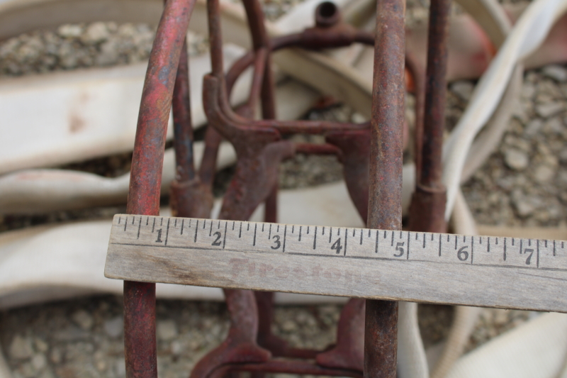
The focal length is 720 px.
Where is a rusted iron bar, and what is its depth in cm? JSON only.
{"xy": [287, 369], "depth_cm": 37.3}
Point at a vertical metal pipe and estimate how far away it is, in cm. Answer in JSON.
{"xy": [182, 121], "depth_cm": 37.3}
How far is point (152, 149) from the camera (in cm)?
29.7
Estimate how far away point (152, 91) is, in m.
0.304
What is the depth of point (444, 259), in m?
0.287
